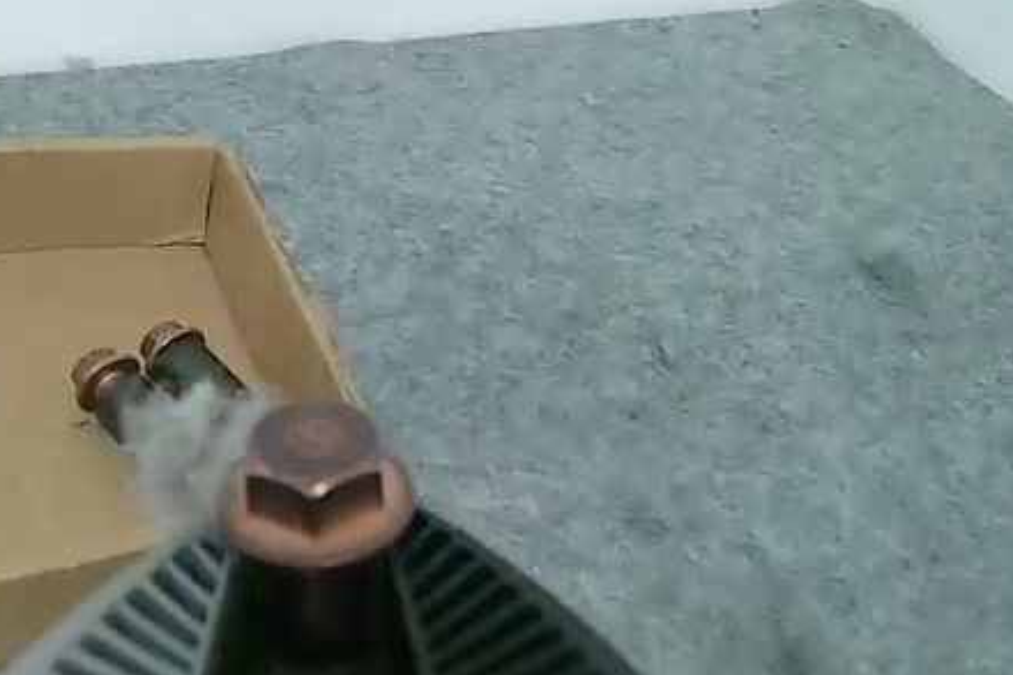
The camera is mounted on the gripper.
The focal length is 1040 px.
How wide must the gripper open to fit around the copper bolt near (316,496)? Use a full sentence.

The estimated width of the copper bolt near (316,496) is 2.2 centimetres.

